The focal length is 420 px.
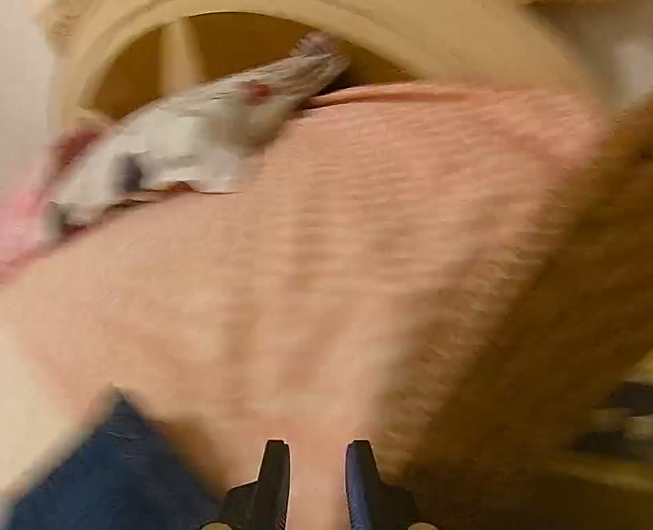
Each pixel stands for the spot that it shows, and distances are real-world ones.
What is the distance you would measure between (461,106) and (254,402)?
1.308 feet

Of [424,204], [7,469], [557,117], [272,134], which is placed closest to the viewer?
[7,469]

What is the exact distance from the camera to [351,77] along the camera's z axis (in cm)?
66.1

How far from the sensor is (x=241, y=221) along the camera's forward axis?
352 mm

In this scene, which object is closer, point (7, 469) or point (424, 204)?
point (7, 469)

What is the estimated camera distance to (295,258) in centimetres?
28.1

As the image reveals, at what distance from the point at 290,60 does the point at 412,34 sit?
191 mm

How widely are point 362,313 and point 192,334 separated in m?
0.107

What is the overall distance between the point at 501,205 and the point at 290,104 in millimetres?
369

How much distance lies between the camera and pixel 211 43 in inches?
29.76

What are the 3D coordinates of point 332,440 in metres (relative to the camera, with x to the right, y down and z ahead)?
(0.003, 0.073, 0.165)

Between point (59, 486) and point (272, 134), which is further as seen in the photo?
point (272, 134)

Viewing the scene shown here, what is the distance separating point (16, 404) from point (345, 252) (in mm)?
276

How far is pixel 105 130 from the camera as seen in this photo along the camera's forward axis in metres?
1.125

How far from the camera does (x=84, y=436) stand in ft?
0.591

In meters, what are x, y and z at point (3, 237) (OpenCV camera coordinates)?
(-0.898, -0.127, 0.923)

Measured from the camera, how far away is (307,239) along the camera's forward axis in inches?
11.66

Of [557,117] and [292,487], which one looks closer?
[292,487]

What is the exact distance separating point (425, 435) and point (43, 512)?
0.184m

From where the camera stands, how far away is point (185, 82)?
86.2cm

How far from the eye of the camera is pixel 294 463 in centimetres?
16.3

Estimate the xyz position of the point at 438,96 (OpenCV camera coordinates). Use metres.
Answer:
(0.137, -0.213, 0.477)

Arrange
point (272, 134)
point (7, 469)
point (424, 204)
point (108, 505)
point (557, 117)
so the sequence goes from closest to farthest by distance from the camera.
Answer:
point (108, 505) < point (7, 469) < point (424, 204) < point (557, 117) < point (272, 134)
